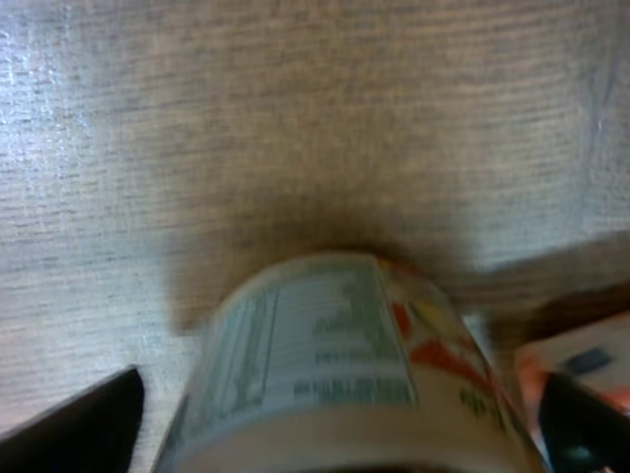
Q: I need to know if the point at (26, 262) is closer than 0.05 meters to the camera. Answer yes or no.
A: no
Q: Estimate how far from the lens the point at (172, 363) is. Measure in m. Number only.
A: 0.112
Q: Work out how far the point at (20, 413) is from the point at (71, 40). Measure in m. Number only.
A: 0.097
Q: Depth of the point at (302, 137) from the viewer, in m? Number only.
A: 0.090
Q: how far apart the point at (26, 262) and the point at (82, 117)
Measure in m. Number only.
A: 0.038
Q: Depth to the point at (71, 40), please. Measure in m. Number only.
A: 0.083
